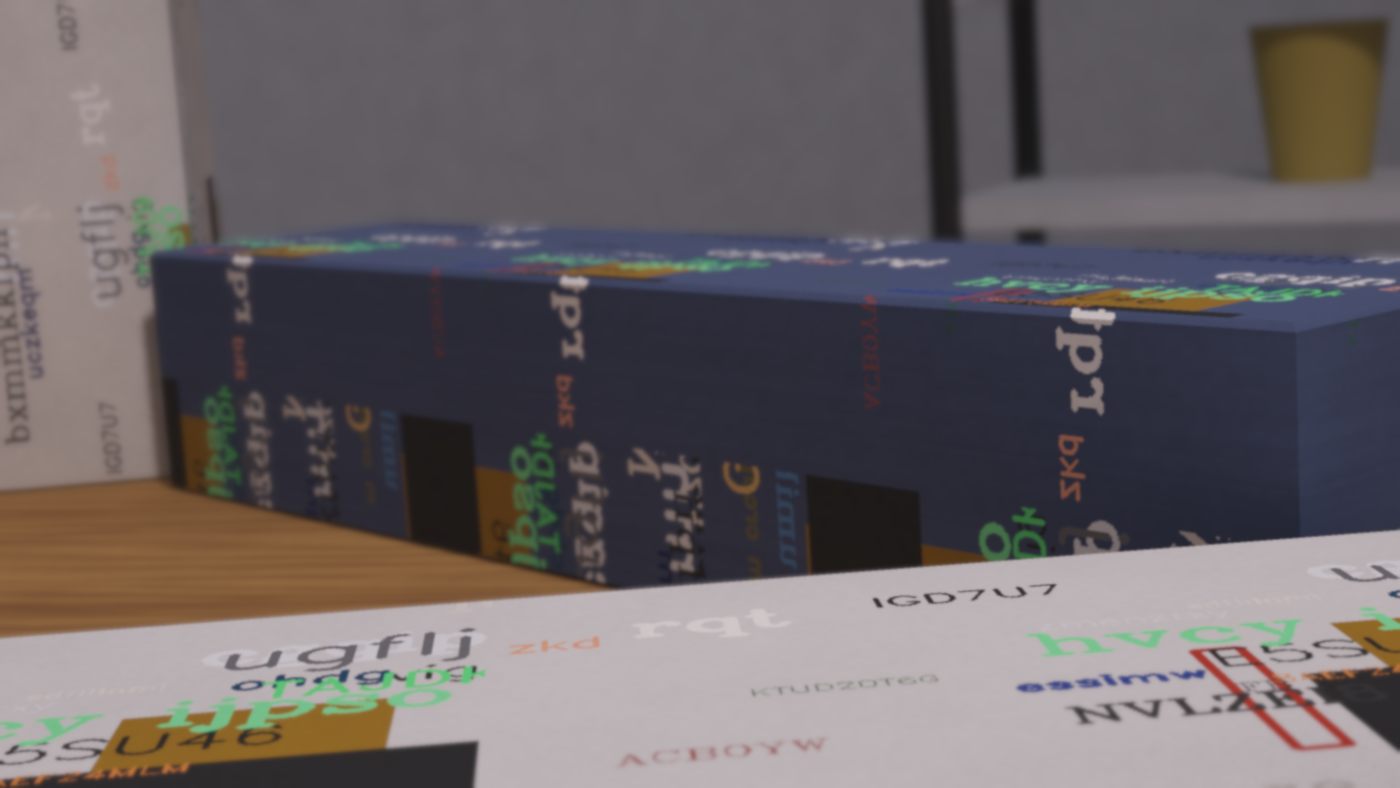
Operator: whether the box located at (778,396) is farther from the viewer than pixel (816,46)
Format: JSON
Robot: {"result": false}
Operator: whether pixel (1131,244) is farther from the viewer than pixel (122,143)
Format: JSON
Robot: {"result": true}
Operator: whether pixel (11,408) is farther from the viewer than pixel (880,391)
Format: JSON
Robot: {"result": true}
